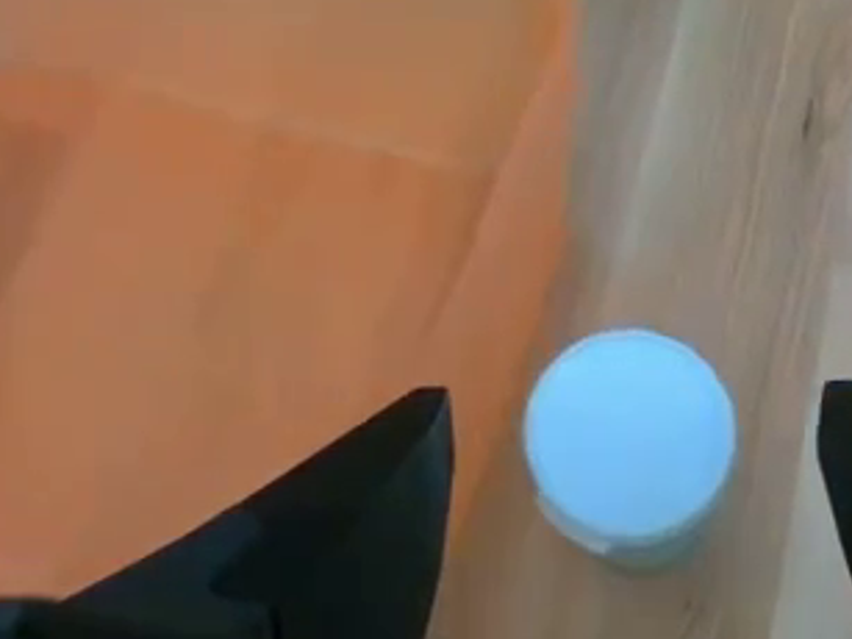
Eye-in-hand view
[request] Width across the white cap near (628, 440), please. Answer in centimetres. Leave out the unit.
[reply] 2.6
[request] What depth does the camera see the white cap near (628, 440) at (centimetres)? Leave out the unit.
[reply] 11.0
